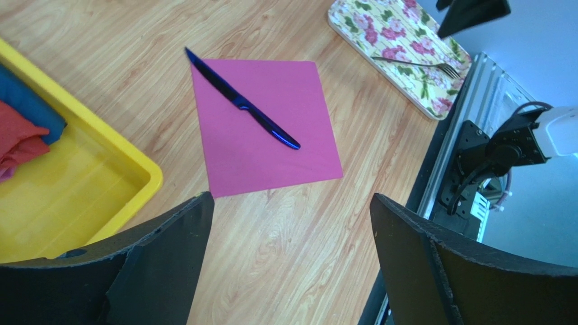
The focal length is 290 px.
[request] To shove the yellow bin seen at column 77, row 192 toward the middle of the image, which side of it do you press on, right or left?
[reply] left
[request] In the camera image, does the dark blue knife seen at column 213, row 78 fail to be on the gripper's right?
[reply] yes
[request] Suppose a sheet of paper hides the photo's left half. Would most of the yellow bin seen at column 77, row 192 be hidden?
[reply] yes
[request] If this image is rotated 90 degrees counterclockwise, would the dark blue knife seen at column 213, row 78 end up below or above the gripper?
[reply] below
